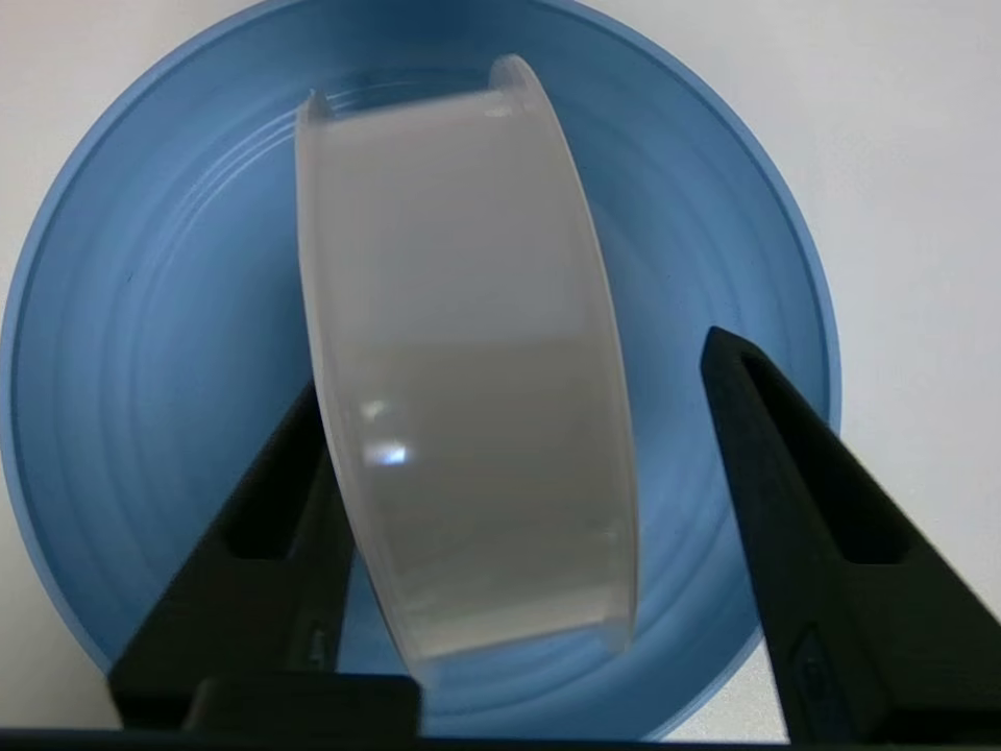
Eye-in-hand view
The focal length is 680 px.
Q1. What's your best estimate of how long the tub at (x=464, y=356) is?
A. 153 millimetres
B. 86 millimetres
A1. B

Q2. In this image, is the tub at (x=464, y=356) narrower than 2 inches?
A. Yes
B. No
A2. A

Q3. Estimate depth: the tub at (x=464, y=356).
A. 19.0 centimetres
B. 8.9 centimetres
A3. B

